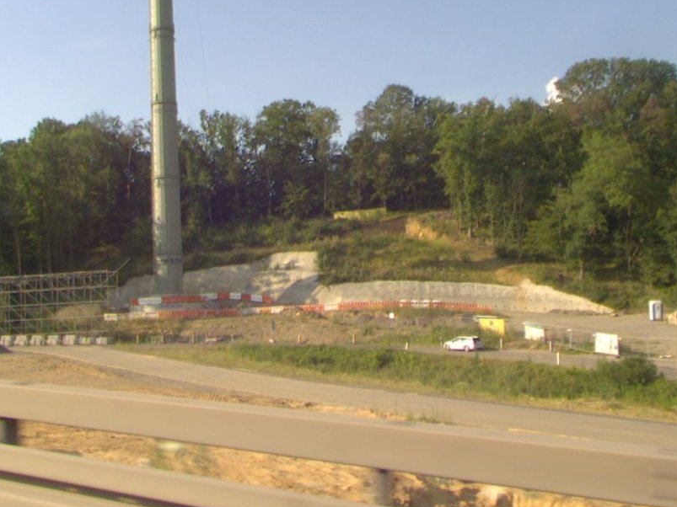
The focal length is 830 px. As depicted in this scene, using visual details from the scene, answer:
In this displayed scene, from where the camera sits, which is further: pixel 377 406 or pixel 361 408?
pixel 361 408

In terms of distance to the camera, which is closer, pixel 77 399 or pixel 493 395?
pixel 77 399

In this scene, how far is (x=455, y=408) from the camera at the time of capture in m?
50.0

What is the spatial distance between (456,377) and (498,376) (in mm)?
4335

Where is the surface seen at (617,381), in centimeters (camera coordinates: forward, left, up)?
(6094, -1981, -887)

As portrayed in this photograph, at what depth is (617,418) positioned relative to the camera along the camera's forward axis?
47477 millimetres

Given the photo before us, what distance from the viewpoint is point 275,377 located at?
215ft

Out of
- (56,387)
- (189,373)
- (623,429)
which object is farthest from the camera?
(189,373)

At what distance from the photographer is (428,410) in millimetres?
49585

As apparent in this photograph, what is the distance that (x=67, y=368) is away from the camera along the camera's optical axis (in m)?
71.3

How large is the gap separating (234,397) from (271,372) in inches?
671

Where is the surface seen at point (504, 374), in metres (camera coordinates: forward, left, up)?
(71.50, -13.87, -9.86)

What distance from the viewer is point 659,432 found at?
4289 centimetres

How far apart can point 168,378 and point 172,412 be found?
68.0 feet

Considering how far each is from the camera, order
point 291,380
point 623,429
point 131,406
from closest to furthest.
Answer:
1. point 623,429
2. point 131,406
3. point 291,380

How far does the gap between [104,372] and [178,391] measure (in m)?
13.9

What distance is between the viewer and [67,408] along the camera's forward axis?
153 feet

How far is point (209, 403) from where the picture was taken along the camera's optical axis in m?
50.8

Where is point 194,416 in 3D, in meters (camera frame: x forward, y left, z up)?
(44.47, 7.94, -8.50)

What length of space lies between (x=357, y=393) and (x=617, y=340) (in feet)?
105

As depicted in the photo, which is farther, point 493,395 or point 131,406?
point 493,395

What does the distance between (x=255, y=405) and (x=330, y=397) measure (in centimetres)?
672

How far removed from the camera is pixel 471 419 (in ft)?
153
